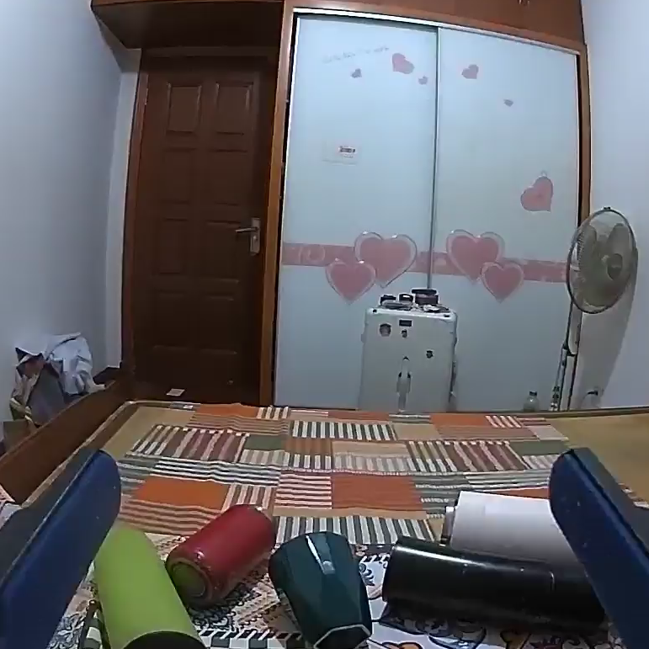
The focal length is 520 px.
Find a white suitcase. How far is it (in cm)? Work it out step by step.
Pixel: (407, 355)
Endpoints: (362, 354), (454, 361)
Apparent span = √((454 - 362)² + (361 - 354)²) = 92 px
Actual span ≈ 36.6 cm
Depth = focal length · actual span / apparent span = 520 · 36.6 / 92 = 206.9 cm
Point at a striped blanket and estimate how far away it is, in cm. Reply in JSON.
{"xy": [359, 460], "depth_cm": 118.3}
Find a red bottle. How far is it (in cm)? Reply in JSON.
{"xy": [220, 554], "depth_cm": 39.2}
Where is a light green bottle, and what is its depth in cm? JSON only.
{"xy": [150, 613], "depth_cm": 28.3}
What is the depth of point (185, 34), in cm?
255.1
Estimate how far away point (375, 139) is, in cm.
230.3
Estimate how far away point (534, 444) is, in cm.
131.8
